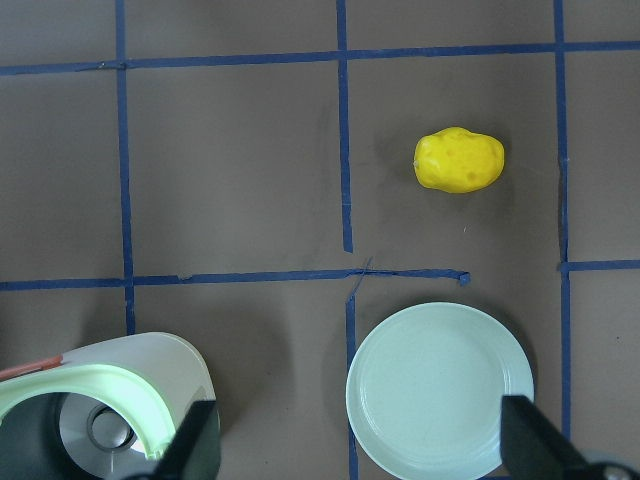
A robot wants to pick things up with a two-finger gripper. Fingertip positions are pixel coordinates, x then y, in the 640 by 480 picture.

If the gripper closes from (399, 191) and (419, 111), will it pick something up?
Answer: No

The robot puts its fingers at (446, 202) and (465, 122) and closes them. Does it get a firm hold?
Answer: Yes

